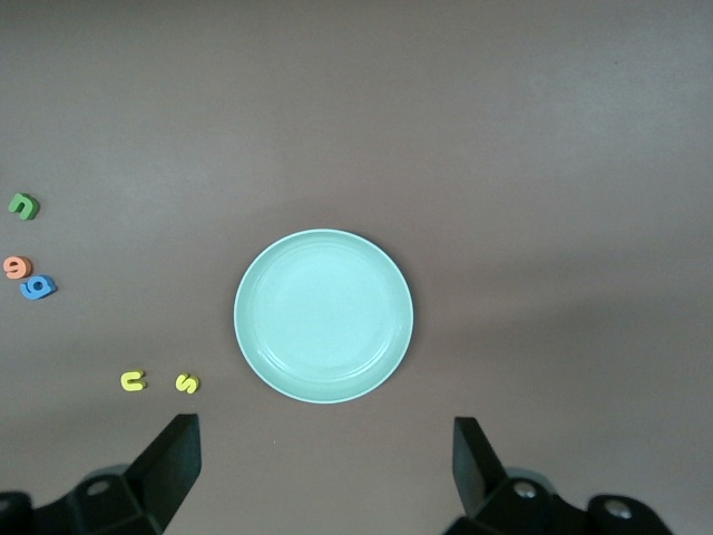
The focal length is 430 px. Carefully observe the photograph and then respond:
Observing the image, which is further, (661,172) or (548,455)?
(548,455)

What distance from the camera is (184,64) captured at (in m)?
0.463

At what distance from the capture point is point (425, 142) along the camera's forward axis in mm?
473

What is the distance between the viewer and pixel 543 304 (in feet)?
1.637

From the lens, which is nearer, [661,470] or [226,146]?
[226,146]

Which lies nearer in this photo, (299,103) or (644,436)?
(299,103)

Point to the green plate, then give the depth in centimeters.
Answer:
[322,315], 49.9 centimeters

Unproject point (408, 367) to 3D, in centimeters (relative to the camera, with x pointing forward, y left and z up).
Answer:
(51.2, -5.8, -11.6)

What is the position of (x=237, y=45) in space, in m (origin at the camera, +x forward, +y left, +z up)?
(0.460, 0.130, 0.241)

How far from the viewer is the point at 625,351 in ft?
1.661

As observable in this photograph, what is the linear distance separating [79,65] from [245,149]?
0.200 metres

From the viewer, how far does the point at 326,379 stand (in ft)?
1.652

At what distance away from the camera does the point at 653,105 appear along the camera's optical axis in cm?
46.6

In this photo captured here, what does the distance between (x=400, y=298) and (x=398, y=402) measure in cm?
13.3

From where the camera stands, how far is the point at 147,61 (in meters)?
0.463

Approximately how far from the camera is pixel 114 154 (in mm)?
478

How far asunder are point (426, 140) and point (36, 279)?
1.544 feet

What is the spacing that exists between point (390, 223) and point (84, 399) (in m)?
0.428
